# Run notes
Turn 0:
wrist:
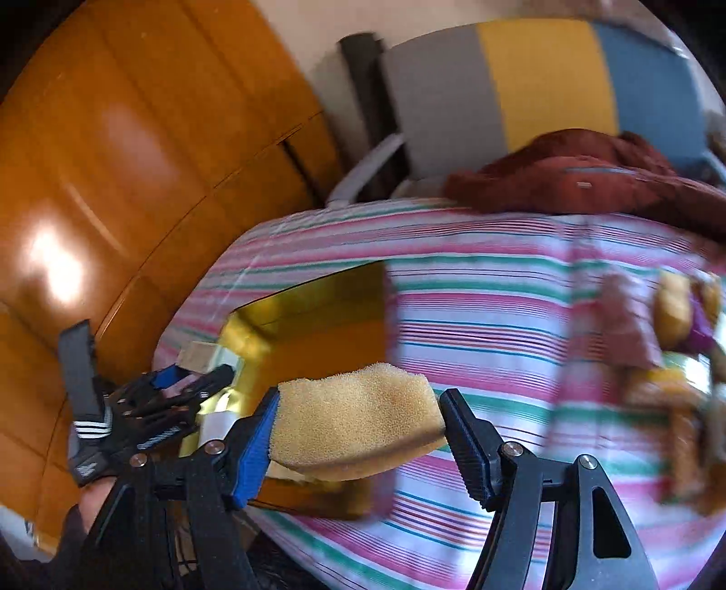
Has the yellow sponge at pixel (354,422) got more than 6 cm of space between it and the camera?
yep
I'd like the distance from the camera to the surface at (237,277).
Depth: 61.5 cm.
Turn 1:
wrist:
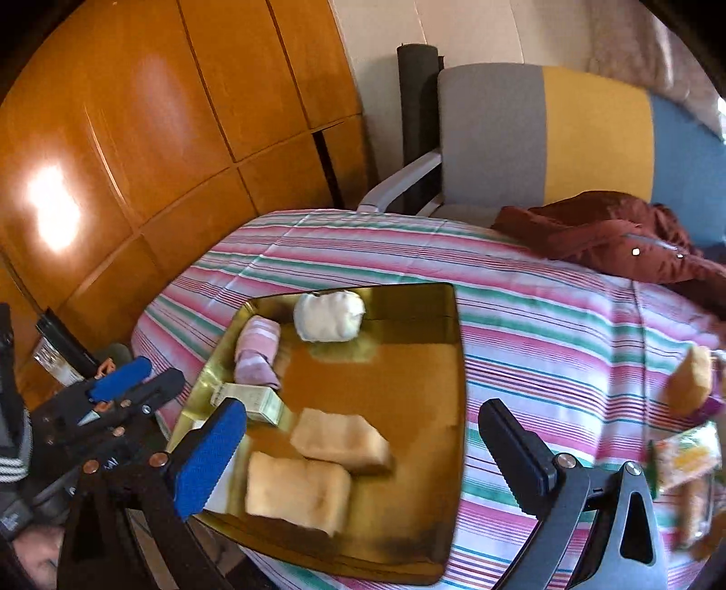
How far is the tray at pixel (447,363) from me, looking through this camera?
Its depth is about 27.6 cm.
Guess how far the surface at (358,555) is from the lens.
Looks like 16.5 cm.
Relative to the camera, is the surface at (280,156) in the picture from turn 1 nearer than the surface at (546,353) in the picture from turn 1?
nope
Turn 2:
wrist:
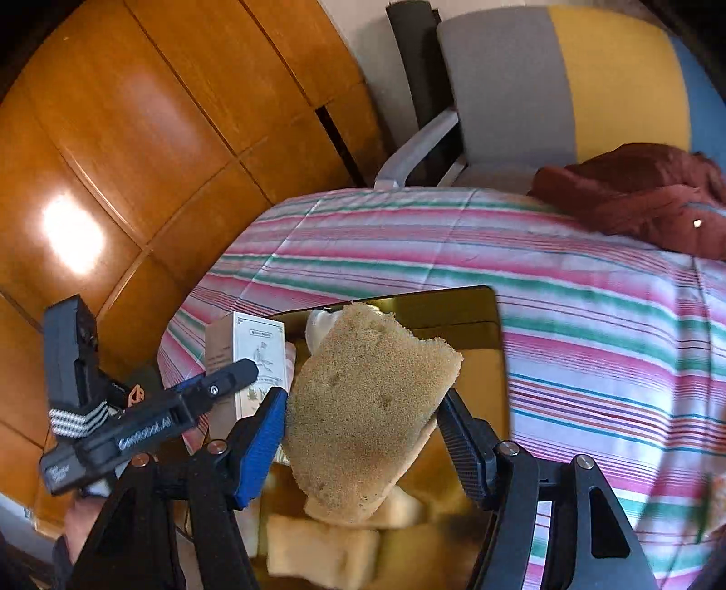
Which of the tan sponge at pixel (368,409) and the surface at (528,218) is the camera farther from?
It's the surface at (528,218).
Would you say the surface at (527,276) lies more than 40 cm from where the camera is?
nope
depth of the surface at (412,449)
Looks like 9.5 cm.
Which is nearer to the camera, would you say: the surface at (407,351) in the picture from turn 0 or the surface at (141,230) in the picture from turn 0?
the surface at (407,351) in the picture from turn 0
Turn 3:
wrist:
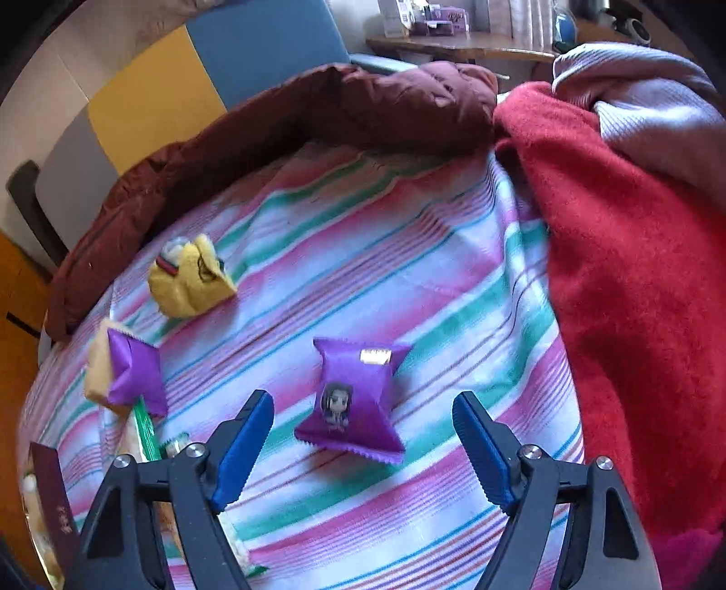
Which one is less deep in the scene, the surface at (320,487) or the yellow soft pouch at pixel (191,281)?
Should be the surface at (320,487).
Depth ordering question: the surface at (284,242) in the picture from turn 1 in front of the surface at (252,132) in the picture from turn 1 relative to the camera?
yep
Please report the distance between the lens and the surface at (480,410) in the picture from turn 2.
Roughly 20.3 cm.
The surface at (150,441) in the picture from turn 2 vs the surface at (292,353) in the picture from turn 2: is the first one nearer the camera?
yep
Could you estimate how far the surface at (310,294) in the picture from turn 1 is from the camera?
32.8 cm, roughly.
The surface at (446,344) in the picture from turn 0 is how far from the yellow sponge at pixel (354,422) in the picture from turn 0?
They're about 20.2 cm apart.
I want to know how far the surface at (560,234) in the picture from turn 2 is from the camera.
25.5 cm from the camera.
